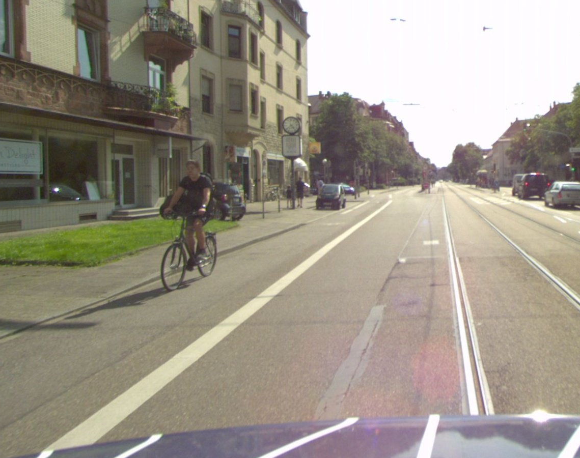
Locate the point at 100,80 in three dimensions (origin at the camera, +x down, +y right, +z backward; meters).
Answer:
(-5.54, -6.50, -19.62)

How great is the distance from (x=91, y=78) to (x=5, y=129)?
4509 mm

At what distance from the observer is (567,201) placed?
20130 millimetres

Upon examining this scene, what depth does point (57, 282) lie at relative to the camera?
31.3 feet

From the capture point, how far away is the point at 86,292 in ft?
29.1

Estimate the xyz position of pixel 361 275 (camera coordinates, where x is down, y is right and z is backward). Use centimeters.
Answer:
(84, 135, -845)

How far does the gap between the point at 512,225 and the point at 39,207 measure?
15.0m

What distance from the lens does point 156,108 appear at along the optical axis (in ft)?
72.7

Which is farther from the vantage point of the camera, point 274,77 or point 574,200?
point 274,77

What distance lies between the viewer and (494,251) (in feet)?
32.4

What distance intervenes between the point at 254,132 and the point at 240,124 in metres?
1.28

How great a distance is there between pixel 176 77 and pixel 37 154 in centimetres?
853

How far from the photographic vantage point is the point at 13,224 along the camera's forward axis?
16.5 meters

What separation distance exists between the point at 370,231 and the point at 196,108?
45.7ft

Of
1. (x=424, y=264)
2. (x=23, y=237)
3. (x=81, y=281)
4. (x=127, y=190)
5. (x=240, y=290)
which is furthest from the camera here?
(x=127, y=190)

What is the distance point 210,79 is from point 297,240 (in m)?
15.7

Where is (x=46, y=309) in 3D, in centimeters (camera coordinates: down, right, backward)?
(106, -313, -798)

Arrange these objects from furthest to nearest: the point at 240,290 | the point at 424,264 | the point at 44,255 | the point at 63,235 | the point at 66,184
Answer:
the point at 66,184 → the point at 63,235 → the point at 44,255 → the point at 424,264 → the point at 240,290

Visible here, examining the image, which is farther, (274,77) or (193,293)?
(274,77)

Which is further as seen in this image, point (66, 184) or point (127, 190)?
point (127, 190)

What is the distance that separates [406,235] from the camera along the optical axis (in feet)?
44.8

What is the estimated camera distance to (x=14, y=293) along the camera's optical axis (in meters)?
8.89

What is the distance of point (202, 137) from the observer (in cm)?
2610
